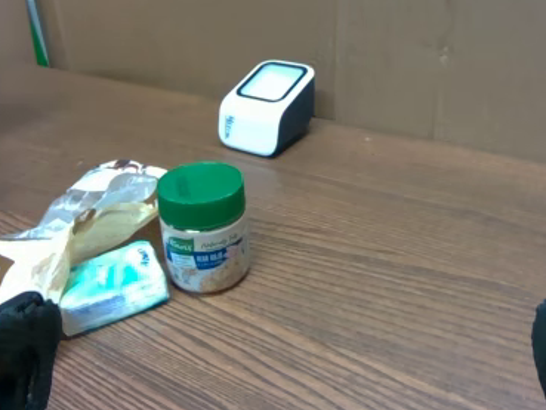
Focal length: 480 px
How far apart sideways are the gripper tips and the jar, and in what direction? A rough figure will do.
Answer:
left by 75 mm
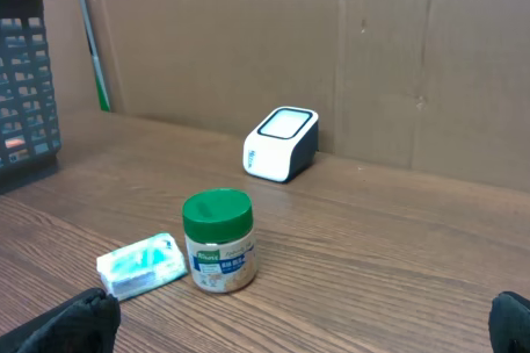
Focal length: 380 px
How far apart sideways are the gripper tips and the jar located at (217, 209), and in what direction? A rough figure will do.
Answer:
left by 90 mm
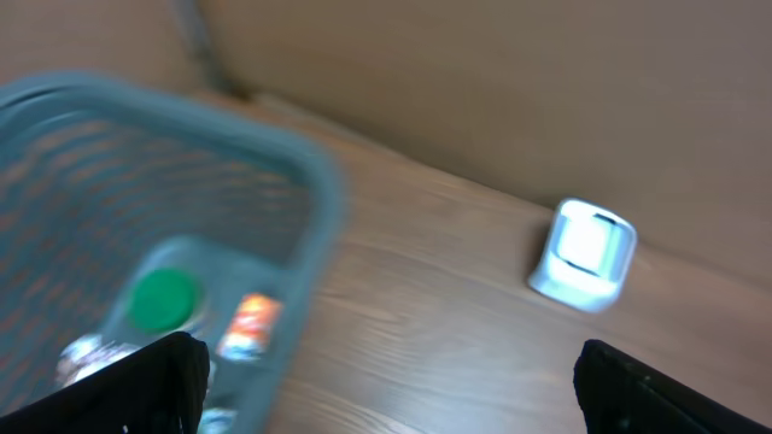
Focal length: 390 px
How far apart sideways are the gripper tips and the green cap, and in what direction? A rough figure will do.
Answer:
left by 235 mm
